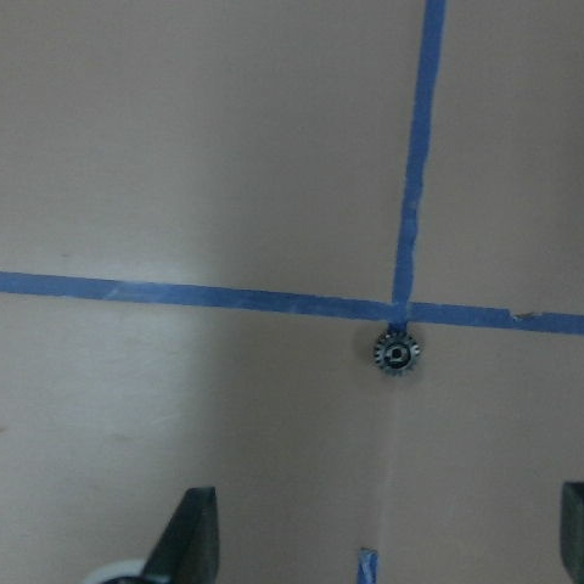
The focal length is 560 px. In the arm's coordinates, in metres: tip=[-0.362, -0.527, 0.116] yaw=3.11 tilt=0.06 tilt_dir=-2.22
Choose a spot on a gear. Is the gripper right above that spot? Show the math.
Gear: pixel (396, 352)
Spot straight below the gripper: (359, 393)
Error right in the image ≈ 0.018 m
Error up in the image ≈ 0.021 m
Image right, in the arm's axes = (cos(yaw), sin(yaw)) = (cos(3.11), sin(3.11)) = (-1.000, 0.032)
Image up, in the arm's axes = (-sin(yaw), cos(yaw)) = (-0.032, -1.000)
Move = error right · image right + error up · image up = 0.018 · (-1.000, 0.032) + 0.021 · (-0.032, -1.000) = (-0.019, -0.020) m
Target = tip + move = (-0.362, -0.527) + (-0.019, -0.020) = (-0.381, -0.547) m
Distance to move = √((-0.019)² + (-0.020)²) = 0.028 m
Lined up (within 0.02 m)? 0.028 ≥ 0.02, so no
